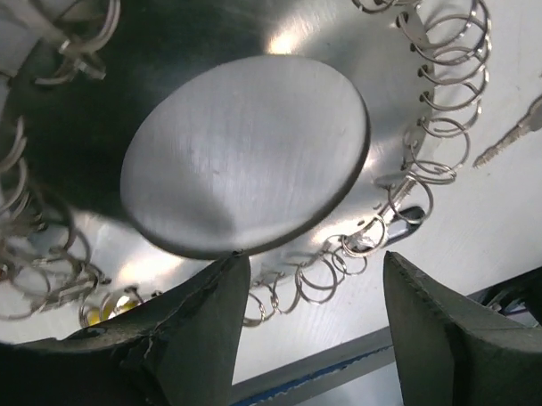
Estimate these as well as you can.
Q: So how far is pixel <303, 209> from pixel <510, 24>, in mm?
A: Roughly 92 millimetres.
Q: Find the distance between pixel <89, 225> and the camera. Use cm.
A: Roughly 11.4 centimetres.
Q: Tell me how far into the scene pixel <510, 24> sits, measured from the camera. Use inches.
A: Roughly 4.6 inches.
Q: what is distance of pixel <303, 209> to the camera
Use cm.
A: Roughly 14.2 centimetres.
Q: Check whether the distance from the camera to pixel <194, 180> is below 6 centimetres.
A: No.
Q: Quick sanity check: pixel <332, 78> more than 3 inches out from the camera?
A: Yes.
